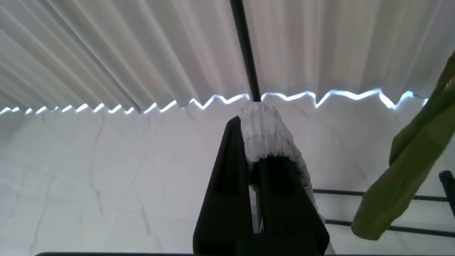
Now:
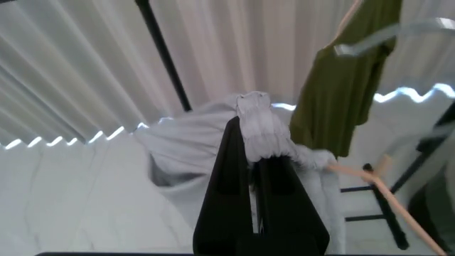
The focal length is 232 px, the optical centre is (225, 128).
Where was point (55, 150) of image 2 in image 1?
[115, 117]
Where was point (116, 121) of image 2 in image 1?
[170, 95]
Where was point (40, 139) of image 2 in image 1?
[103, 105]
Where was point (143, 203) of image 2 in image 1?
[190, 177]
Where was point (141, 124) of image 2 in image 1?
[192, 100]
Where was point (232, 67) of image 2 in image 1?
[294, 47]
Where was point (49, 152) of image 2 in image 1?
[110, 118]
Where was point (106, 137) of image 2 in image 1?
[160, 109]
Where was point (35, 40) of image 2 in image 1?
[105, 11]
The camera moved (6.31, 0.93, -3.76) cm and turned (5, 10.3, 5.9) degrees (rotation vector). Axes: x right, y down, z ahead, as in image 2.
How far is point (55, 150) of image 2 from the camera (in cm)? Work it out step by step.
Same point in image 1: (115, 117)
Lens distortion: small
Corrected for the turn = (115, 117) rotated by (-5, -10.3, -5.9) degrees = (59, 152)
Parallax in x = 59 − 55 = 4 px, too small to triangulate
Depth by eye ≈ 174.8 cm
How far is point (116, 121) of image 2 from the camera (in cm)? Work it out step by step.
Same point in image 1: (170, 95)
Lens distortion: small
Corrected for the turn = (170, 95) rotated by (-5, -10.3, -5.9) degrees = (122, 122)
Parallax in x = 122 − 116 = 6 px, too small to triangulate
Depth by eye ≈ 165.5 cm
